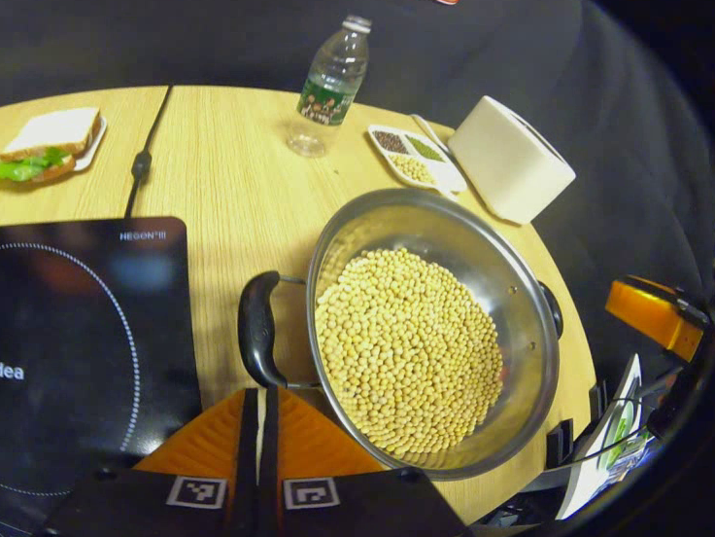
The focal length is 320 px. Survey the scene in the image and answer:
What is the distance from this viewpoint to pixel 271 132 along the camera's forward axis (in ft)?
1.167

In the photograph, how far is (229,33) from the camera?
1.058 feet

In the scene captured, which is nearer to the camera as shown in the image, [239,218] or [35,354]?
[35,354]

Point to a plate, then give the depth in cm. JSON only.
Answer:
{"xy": [91, 148], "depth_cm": 20.4}

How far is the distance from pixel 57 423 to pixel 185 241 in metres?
0.149

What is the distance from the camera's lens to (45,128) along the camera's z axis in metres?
0.157

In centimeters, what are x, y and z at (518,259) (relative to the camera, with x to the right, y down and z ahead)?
(18.0, -1.0, 30.6)

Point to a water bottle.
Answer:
(327, 88)

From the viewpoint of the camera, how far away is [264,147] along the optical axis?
0.331 m

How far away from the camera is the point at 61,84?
0.240m

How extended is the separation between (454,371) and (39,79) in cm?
76.5

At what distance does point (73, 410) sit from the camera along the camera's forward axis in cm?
8.6

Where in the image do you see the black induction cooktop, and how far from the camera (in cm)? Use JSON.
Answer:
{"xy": [37, 345], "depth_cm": 8.9}

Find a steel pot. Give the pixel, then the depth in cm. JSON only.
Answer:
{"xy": [417, 222], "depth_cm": 28.6}

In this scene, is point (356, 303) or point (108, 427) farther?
point (356, 303)

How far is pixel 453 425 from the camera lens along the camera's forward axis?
0.742 ft

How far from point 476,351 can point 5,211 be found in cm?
47.9

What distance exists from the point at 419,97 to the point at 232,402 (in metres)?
0.711

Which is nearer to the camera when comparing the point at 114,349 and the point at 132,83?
the point at 114,349

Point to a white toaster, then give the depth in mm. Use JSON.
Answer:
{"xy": [509, 159], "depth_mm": 400}

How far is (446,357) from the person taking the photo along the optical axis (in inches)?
10.42

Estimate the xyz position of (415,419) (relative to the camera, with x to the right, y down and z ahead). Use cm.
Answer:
(5.5, 13.3, 21.7)
